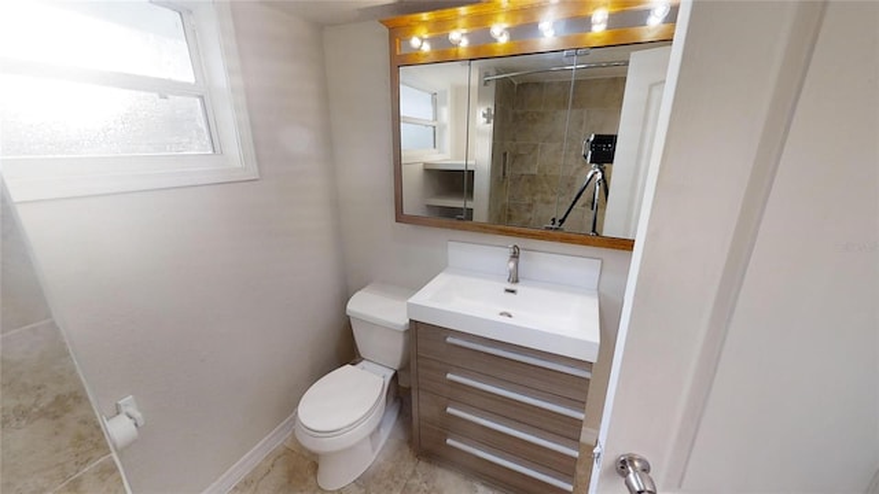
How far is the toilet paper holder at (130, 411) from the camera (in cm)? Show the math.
Edge pixels: (124, 397), (139, 427)
True size ≈ 11.0 cm
Size in pixels = √((139 − 124)² + (427 − 397)²) = 34 px
Focal length ≈ 320 px
Depth = focal length × true size / size in pixels = 320 × 11.0 / 34 = 103.5 cm
